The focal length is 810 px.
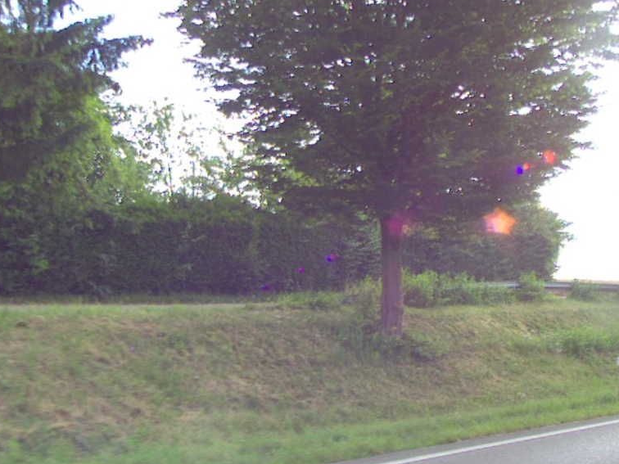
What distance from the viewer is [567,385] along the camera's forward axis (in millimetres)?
18852

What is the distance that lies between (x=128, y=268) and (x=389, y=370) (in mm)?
7322

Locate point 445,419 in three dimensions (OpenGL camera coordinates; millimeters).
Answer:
(1958, -2643, -12077)

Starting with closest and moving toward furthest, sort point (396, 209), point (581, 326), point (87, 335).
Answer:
point (87, 335) < point (396, 209) < point (581, 326)

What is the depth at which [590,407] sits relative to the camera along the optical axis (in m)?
13.5

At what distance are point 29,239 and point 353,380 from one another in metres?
7.68

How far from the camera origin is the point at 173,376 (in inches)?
463

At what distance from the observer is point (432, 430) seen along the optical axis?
34.8 ft

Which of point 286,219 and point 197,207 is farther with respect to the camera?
point 286,219

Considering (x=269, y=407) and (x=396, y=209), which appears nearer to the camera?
(x=269, y=407)

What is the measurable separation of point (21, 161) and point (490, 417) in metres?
10.7

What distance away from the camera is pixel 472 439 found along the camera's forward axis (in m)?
9.84

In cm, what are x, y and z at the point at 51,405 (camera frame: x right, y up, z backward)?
(-325, -210, -981)

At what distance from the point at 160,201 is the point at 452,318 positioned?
775cm

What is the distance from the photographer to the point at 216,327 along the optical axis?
46.2 ft

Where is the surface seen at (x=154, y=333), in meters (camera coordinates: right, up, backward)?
(-2.50, -1.56, -12.85)

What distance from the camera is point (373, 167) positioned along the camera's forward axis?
1528 centimetres

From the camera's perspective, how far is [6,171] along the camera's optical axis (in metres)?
16.9

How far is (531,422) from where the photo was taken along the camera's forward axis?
11.4 meters

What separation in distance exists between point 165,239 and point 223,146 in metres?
4.84

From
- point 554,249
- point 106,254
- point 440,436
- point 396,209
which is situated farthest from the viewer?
point 554,249

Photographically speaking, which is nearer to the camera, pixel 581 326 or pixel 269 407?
pixel 269 407

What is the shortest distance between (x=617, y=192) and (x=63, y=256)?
22.5 meters
